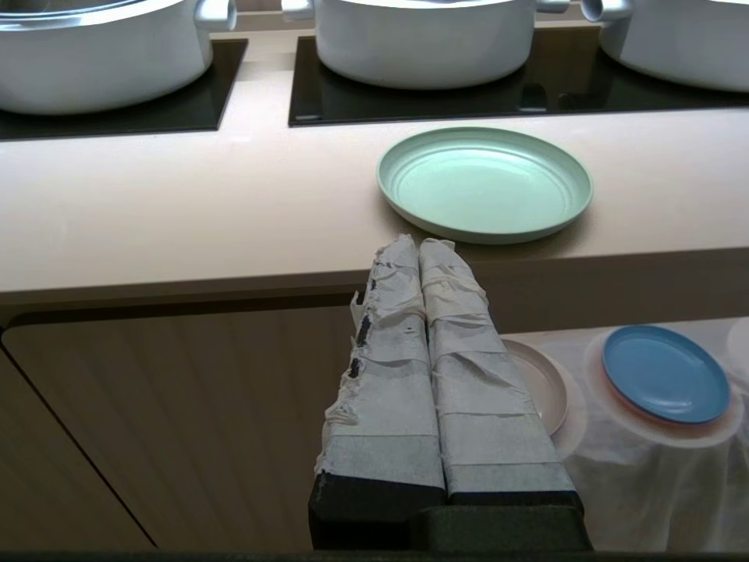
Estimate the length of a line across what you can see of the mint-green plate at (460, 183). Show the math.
Physical size ≈ 19.8 cm
Opposite edges: (376, 176), (592, 195)
Apparent size = sqrt((592 - 376)^2 + (195 - 176)^2) = 217 px
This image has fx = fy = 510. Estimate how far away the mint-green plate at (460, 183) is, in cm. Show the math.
Depth = focal length * physical size / apparent size = 510 * 19.8 / 217 = 46.5 cm
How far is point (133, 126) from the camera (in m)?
0.633
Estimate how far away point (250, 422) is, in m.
0.533
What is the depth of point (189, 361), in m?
0.464
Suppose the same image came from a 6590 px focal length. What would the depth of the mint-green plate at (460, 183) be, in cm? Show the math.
Depth = focal length * physical size / apparent size = 6590 * 19.8 / 217 = 601.3 cm
